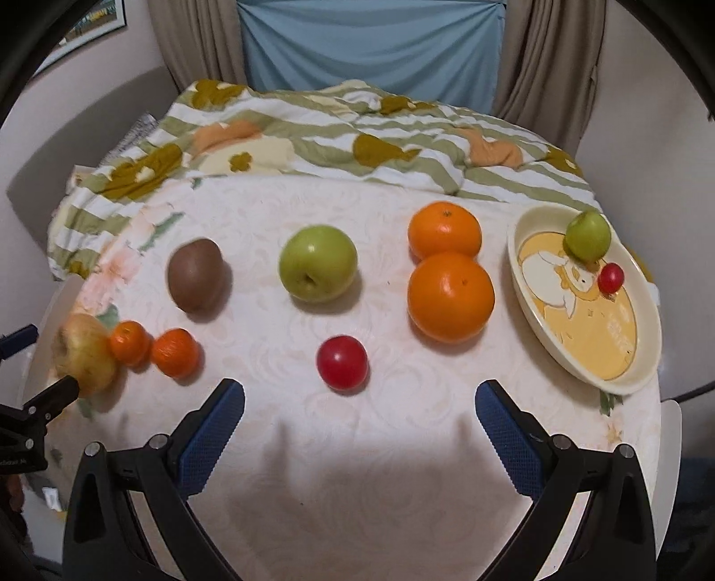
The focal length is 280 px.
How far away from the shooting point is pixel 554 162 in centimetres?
67.2

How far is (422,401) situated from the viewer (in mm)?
163

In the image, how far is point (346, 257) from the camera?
0.568ft

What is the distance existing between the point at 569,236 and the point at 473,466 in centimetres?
23.2

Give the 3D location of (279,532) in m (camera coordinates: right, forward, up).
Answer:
(-0.047, 0.119, -0.137)

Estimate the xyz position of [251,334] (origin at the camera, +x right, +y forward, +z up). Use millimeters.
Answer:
(-77, 189, -21)

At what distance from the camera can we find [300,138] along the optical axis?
2.073ft

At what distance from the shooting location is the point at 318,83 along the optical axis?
1095 mm

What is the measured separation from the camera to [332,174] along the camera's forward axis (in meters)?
0.600

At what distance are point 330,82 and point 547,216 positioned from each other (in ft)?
4.664

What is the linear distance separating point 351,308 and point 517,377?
0.132m

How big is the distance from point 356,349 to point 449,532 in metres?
0.131

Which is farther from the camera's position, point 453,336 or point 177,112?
point 177,112

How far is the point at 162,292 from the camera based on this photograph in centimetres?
21.1

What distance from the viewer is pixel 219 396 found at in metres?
0.088

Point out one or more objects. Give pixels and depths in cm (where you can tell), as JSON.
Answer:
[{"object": "blue cloth", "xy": [371, 49]}, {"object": "small red fruit", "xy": [611, 277]}, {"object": "kiwi", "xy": [195, 274], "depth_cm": 17.7}, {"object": "small green apple", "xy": [588, 236], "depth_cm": 18.5}, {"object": "white tablecloth", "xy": [358, 469], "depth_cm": 14.2}, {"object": "cream plate", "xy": [629, 374]}]

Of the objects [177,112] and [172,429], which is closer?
[172,429]

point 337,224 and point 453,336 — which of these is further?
point 337,224
